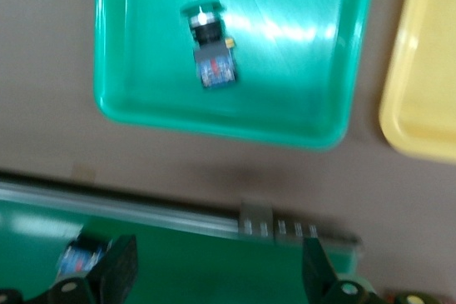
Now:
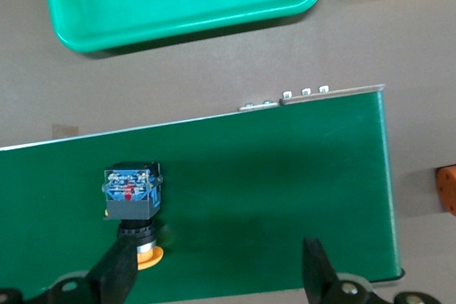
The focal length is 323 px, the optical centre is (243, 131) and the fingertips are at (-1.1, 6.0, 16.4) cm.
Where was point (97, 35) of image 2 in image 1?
[131, 107]
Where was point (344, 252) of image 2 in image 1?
out of view
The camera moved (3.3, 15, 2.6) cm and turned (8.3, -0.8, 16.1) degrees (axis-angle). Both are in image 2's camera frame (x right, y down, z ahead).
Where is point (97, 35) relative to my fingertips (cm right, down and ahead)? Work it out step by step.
Same point in image 1: (131, 107)
Lens distortion: small
Corrected for the turn = (131, 107) rotated by (-8.3, 0.8, -16.1) degrees = (140, 185)
Disparity in y = 185 - 35 = 150 px
Pixels from centre = 185 - 131 = 54 px
Depth = (focal length * move down - pixels from centre * move ahead) / disparity = (323 * 15 - 54 * 2.6) / 150 = (4845 - 140.4) / 150 = 4704.6 / 150 = 31.4 cm
Right of the camera = (x - centre x) * depth / focal length = (97 - 243) * 31.4 / 323 = -14.2 cm
Down from the camera = (y - centre y) * depth / focal length = (35 - 131) * 31.4 / 323 = -9.3 cm
Offset = (right, down, depth) - fingertips = (-14.2, -9.3, 31.4) - (-1.1, 6.0, 16.4) = (-13.1, -15.3, 15.0) cm
Between the fingers? no
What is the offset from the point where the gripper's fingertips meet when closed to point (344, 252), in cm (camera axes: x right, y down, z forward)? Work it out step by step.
Same point in image 1: out of view, so can't triangulate
Estimated depth: about 25.5 cm
Right of the camera = (x - centre x) * depth / focal length = (344 - 243) * 25.5 / 323 = 8.0 cm
Down from the camera = (y - centre y) * depth / focal length = (252 - 131) * 25.5 / 323 = 9.6 cm
Offset = (right, down, depth) - fingertips = (8.0, 9.6, 25.5) - (-1.1, 6.0, 16.4) = (9.1, 3.6, 9.1) cm
Between the fingers? no
